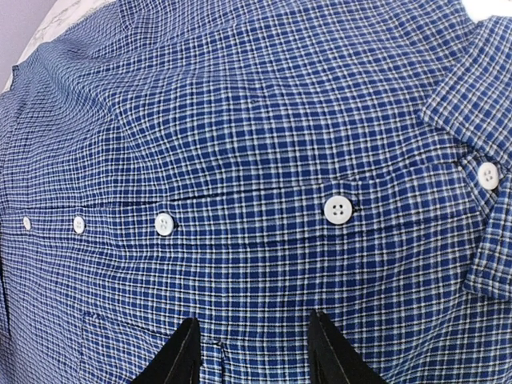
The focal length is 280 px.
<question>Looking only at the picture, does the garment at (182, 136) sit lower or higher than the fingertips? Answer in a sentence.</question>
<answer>The garment at (182, 136) is higher in the picture.</answer>
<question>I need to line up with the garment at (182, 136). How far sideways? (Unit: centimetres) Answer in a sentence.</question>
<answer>The horizontal offset in the image from the tool tip to the garment at (182, 136) is 3.6cm to the left.</answer>
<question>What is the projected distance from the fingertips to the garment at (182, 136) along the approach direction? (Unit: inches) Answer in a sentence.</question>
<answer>Along the gripper's pointing direction, the garment at (182, 136) lies ahead of the fingertips by 3.1in.</answer>
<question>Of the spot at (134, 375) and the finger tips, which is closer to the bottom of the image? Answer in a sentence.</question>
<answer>The spot at (134, 375) is closer to the bottom edge than the finger tips.</answer>
